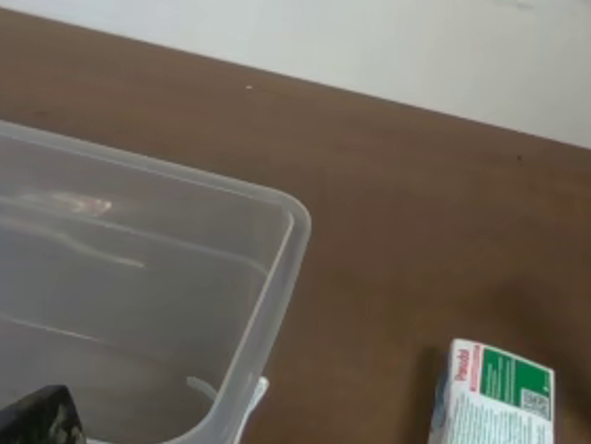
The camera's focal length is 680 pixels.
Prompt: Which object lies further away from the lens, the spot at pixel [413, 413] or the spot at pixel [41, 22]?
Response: spot at pixel [41, 22]

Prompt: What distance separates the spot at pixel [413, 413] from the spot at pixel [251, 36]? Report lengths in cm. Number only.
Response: 39.9

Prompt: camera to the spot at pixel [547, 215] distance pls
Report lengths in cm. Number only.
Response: 49.1

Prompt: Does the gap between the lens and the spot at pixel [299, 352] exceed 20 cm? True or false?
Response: True.

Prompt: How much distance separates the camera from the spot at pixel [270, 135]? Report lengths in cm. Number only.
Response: 52.9

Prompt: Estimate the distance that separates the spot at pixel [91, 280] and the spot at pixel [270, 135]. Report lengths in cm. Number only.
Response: 24.4

